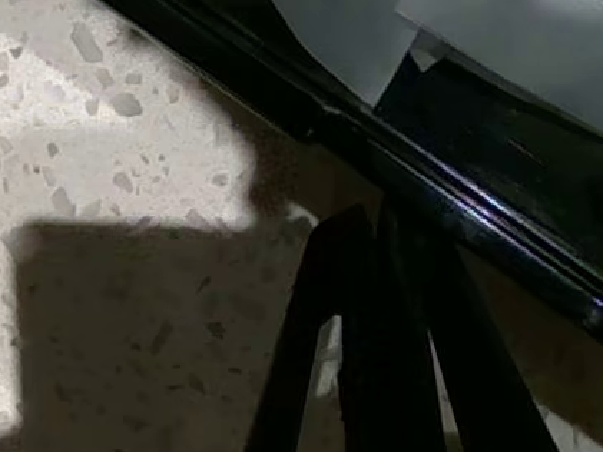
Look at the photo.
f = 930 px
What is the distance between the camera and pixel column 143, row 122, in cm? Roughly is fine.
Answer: 16cm
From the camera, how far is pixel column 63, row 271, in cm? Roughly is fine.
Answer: 16cm
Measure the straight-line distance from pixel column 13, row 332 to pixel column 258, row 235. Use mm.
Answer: 47mm
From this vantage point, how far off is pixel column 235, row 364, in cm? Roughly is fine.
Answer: 16cm
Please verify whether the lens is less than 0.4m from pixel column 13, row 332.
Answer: yes
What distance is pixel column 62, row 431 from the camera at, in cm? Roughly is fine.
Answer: 16cm
